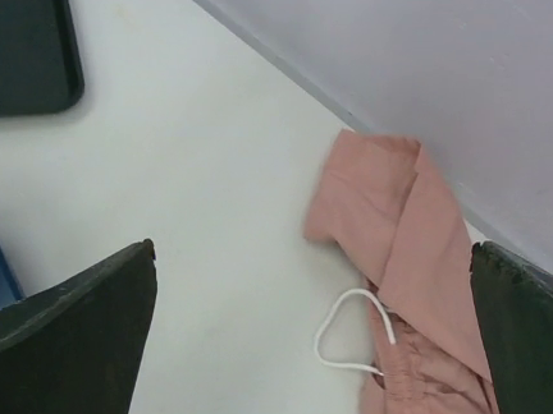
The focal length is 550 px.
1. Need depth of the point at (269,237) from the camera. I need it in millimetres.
583mm
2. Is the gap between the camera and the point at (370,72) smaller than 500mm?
No
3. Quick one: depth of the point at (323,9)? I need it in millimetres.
636mm
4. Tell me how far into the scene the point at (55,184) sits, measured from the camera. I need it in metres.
0.544m
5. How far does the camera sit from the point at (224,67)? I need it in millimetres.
674mm
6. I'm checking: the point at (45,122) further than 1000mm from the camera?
No
